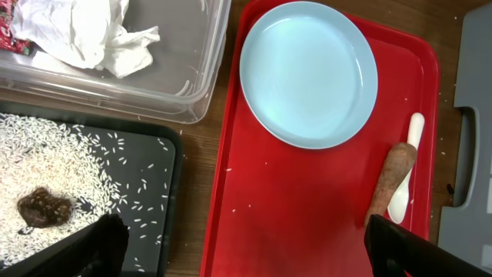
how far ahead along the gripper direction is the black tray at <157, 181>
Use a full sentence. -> Ignoring sideways offset, the black tray at <157, 181> is ahead of the fingertips along the tool axis by 0.158 m.
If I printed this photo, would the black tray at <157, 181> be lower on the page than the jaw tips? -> No.
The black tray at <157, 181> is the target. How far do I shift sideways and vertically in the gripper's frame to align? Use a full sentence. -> The alignment correction needed for the black tray at <157, 181> in the gripper's own frame is 0.098 m left and 0.092 m down.
